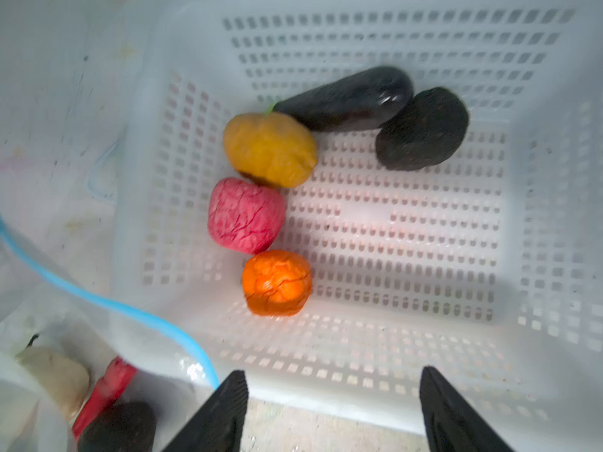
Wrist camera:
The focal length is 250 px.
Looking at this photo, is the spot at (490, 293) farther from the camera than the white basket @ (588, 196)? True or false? True
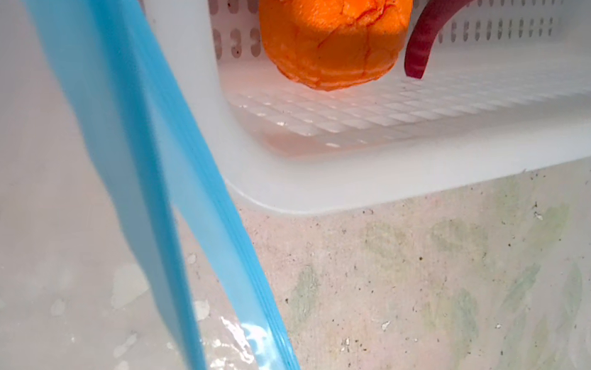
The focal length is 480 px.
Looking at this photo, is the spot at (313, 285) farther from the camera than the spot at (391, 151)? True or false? True
